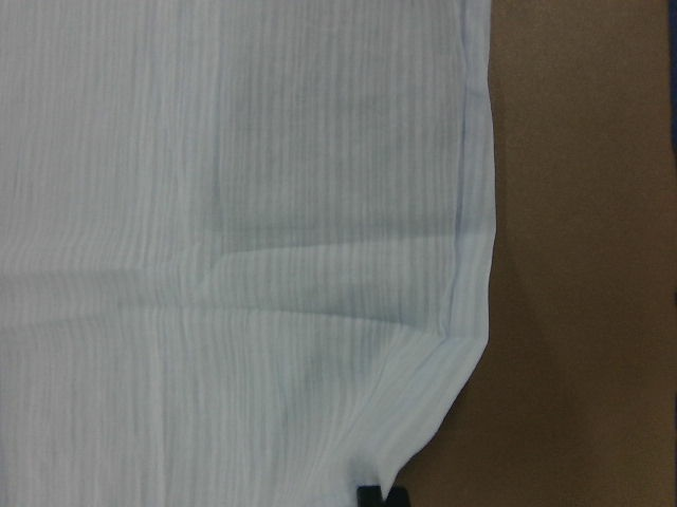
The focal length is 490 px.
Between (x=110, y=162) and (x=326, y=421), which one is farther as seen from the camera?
(x=110, y=162)

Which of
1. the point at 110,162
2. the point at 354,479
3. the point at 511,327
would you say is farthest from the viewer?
the point at 110,162

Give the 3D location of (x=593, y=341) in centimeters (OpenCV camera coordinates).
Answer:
(10.5, 3.7, 20.3)

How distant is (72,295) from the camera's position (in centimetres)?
24.7

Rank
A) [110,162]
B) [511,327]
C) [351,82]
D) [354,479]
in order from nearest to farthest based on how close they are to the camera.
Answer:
[354,479], [511,327], [351,82], [110,162]

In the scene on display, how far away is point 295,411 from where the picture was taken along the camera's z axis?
224mm

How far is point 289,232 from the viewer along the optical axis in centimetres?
23.0

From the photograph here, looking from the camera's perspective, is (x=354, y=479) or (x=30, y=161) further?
(x=30, y=161)

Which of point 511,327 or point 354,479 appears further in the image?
point 511,327

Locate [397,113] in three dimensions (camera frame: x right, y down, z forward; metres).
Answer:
(0.026, -0.064, 0.224)

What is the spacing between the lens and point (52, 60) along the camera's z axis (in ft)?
0.861

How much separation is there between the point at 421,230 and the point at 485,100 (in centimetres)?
6.4

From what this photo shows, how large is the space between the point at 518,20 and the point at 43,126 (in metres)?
0.244

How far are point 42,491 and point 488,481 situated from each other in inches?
8.53

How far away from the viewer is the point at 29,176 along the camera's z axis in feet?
0.848

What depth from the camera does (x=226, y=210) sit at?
236 mm

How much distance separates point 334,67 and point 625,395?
191mm

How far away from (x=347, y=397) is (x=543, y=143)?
14.1 cm

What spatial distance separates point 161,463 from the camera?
0.234 m

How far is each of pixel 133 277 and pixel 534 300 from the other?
0.188m

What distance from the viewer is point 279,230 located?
0.758 ft

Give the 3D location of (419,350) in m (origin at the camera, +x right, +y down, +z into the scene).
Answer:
(0.035, 0.043, 0.213)

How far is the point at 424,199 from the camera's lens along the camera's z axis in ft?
0.718
